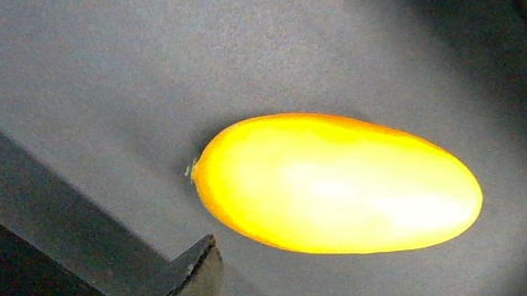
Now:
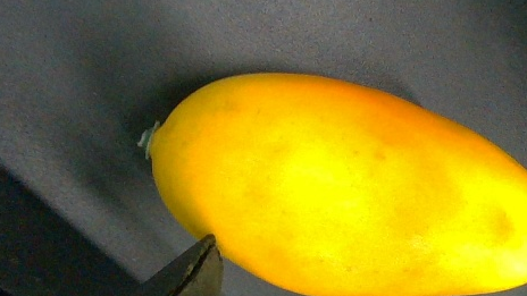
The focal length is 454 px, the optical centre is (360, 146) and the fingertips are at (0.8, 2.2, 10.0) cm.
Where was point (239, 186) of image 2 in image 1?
[253, 190]
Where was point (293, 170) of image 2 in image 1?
[286, 174]
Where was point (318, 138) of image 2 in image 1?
[296, 149]
